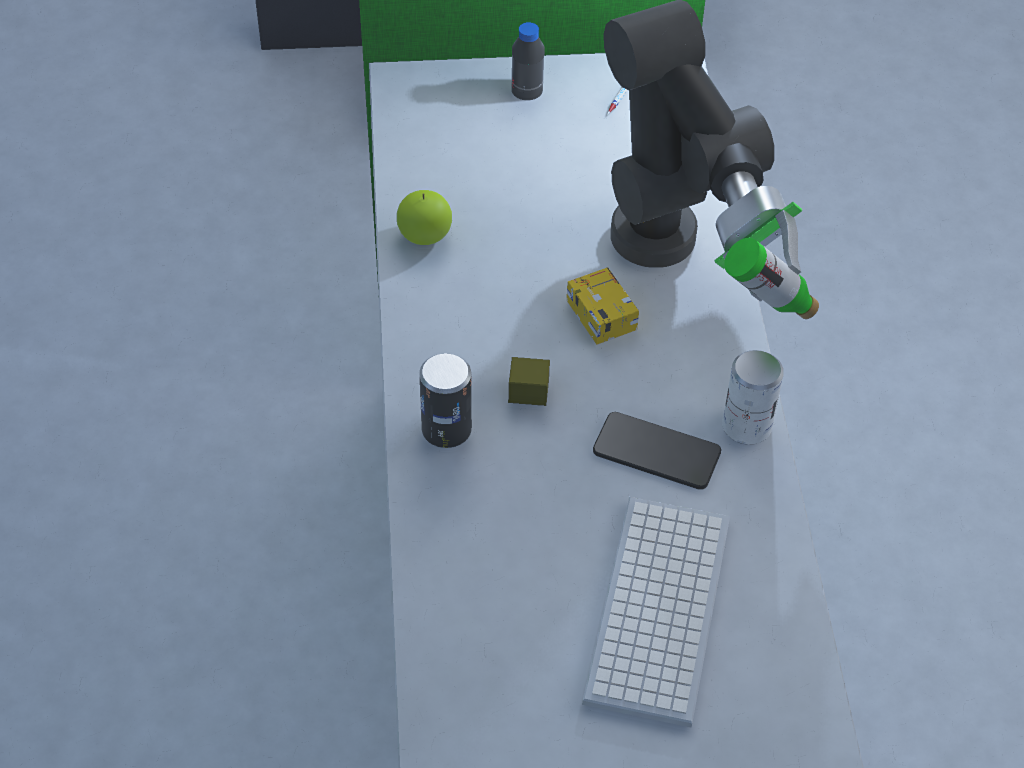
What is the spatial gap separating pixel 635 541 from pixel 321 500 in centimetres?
129.5

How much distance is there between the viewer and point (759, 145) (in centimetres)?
237.6

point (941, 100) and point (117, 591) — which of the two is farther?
point (941, 100)

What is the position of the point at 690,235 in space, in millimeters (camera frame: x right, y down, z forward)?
(254, -211, 2512)

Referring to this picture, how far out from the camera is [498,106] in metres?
2.730

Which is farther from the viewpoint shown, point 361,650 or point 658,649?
point 361,650

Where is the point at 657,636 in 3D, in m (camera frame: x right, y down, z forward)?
(0.175, 0.303, 2.117)

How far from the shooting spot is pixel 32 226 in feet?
12.585

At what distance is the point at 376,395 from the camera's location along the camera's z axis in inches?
139.83

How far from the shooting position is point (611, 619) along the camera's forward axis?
2128 mm

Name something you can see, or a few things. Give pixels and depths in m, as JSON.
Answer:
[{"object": "can", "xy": [752, 397], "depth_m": 2.240}, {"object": "bottle", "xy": [527, 63], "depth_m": 2.683}]

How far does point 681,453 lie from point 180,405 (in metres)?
1.514

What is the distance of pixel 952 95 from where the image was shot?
13.613 feet

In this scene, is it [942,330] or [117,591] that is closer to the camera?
[117,591]

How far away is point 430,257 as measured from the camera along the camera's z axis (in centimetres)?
252.6

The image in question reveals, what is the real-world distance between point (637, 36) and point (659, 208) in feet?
0.857

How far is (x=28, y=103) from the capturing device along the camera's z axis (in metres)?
4.085

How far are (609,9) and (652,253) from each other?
1.767 feet
